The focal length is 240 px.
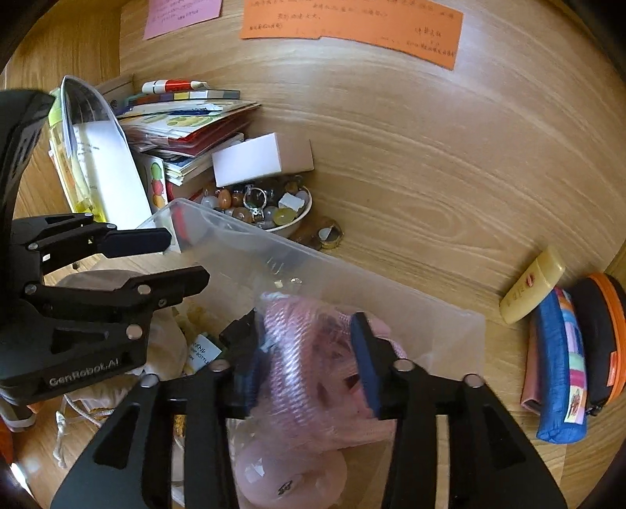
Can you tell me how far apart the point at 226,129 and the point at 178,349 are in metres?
0.191

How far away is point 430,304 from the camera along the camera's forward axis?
0.442 feet

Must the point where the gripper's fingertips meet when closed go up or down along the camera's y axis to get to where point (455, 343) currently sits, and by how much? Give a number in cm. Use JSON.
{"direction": "down", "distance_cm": 2.2}

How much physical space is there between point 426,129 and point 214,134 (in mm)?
190

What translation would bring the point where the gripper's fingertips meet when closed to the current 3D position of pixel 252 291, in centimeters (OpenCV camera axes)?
(-5.2, -0.8, 8.6)

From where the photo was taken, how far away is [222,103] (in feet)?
0.574

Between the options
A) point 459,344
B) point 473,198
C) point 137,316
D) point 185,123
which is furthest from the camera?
point 473,198

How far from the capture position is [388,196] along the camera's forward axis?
23.4cm

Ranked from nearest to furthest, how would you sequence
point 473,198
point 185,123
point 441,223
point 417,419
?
point 417,419, point 185,123, point 473,198, point 441,223

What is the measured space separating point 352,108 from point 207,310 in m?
0.224

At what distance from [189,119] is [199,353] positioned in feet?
0.591

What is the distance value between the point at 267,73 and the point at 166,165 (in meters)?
0.135

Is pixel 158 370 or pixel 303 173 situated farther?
pixel 303 173

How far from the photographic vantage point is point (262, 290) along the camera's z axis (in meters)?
0.218

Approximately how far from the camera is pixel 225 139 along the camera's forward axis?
0.206 m

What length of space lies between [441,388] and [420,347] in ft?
0.349

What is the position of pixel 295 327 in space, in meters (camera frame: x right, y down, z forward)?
(-0.007, 0.032, 0.111)

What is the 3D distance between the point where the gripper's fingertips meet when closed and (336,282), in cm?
4.0

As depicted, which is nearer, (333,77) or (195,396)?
(195,396)

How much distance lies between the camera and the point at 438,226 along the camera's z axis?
23.0 centimetres

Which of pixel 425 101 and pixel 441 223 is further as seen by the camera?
pixel 441 223

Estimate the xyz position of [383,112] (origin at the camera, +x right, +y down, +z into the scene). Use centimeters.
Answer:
(6.7, -13.3, 18.1)

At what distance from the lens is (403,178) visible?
0.707 ft

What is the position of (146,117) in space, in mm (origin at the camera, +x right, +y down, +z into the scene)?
(-158, -139, 165)

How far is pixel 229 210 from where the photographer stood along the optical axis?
20.6 centimetres

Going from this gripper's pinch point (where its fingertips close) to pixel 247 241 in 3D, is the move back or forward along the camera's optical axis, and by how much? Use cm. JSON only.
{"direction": "forward", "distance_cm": 4.5}

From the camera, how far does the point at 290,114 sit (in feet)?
0.700
